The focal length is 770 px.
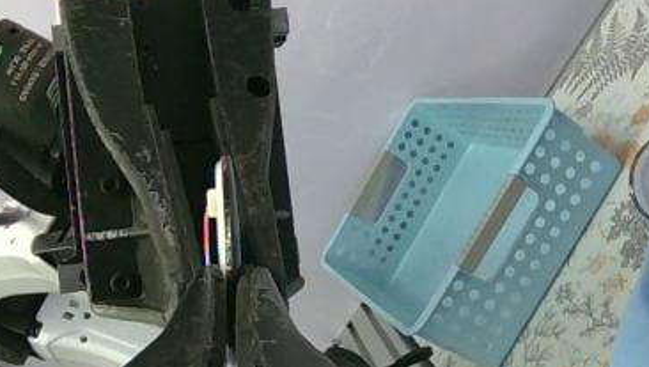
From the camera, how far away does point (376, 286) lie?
84.1cm

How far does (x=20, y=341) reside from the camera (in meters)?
0.56

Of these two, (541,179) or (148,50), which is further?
(541,179)

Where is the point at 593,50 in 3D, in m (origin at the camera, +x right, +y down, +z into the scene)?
(0.251, -0.126, 0.757)

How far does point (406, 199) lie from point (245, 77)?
2.114 feet

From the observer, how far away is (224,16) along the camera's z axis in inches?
9.35

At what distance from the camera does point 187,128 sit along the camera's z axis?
244 millimetres

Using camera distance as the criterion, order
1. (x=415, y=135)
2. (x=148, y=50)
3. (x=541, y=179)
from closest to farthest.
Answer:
(x=148, y=50), (x=541, y=179), (x=415, y=135)

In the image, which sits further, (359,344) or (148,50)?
(359,344)

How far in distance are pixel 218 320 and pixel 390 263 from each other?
75.6 cm

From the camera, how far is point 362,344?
33.62 inches

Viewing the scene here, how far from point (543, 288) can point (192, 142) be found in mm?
436

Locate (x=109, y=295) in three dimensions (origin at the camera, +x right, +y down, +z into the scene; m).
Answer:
(-0.065, 0.034, 0.226)

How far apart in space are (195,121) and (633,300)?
0.21 meters

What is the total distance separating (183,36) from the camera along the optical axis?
248mm

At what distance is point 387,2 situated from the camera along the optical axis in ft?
2.73

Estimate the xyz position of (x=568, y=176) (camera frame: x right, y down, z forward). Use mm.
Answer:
(182, -5, 603)

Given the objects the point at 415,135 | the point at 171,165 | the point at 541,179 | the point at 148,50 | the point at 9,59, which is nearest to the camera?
the point at 171,165

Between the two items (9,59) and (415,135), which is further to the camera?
(415,135)

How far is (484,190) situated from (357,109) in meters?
0.17

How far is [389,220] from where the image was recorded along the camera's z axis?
0.86 metres

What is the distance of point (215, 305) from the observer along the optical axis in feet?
0.39

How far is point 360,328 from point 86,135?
2.242 ft
